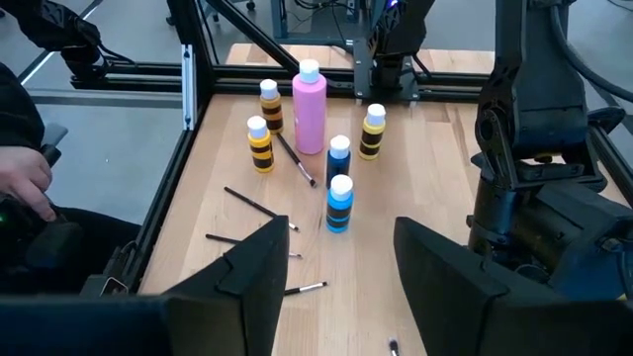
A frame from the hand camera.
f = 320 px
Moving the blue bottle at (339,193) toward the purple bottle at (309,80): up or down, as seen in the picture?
Up
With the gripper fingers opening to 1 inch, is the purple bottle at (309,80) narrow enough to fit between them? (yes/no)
No
